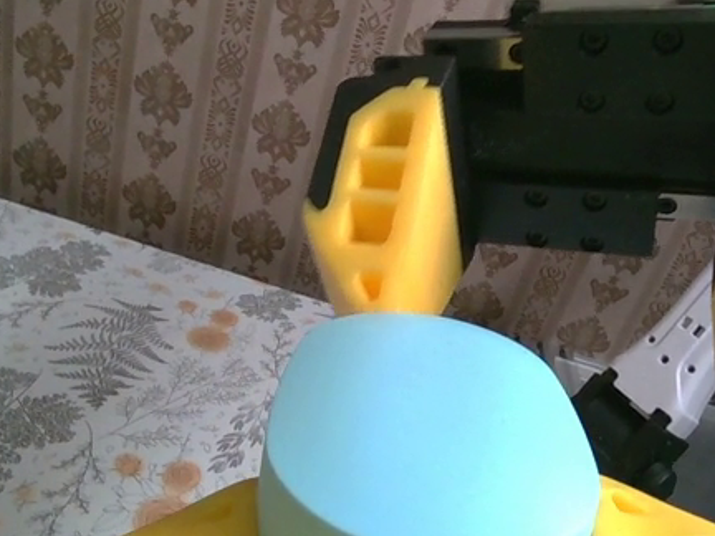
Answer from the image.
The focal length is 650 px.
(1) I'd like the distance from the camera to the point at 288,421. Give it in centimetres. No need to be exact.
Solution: Roughly 7 cm.
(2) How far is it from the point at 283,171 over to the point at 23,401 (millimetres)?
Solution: Roughly 372 mm.
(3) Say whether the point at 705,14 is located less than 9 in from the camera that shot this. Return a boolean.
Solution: True
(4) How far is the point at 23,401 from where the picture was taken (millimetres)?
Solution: Roughly 511 mm.
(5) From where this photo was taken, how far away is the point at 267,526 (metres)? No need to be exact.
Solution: Roughly 0.07 m.
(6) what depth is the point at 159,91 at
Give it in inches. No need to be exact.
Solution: Roughly 30 in.
